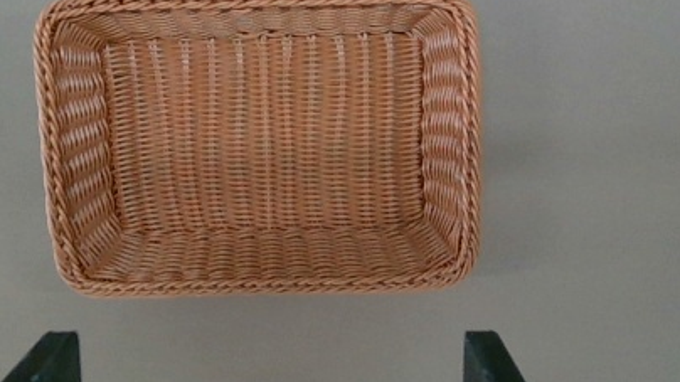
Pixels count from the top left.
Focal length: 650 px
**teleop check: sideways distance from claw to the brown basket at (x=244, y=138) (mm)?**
51 millimeters to the left

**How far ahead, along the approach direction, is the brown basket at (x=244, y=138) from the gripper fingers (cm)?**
39.8 centimeters

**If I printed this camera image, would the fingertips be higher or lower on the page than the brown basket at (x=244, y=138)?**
lower

